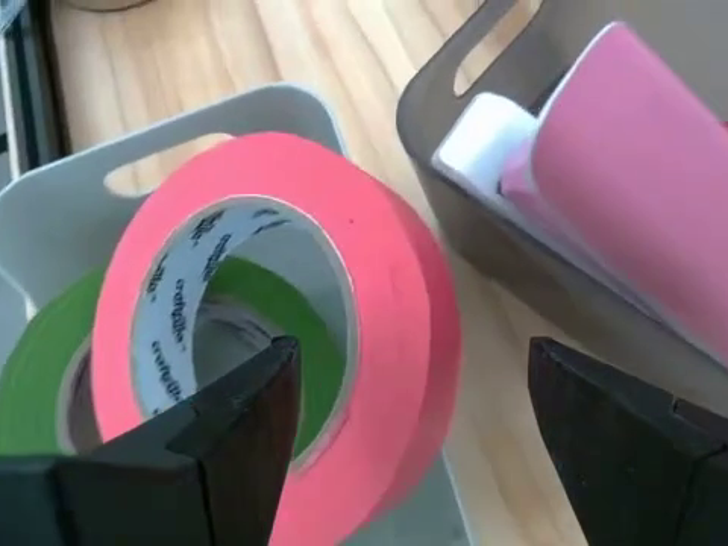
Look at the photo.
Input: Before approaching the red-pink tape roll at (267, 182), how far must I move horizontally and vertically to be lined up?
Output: Left: 3.9 centimetres; up: 3.4 centimetres
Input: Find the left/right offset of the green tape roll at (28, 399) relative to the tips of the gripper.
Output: Left: 12.3 centimetres
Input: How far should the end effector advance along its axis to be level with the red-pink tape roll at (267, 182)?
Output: 3.9 centimetres
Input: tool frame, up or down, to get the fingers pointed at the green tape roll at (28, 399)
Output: Down
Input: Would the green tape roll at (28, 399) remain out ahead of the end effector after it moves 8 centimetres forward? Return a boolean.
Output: False
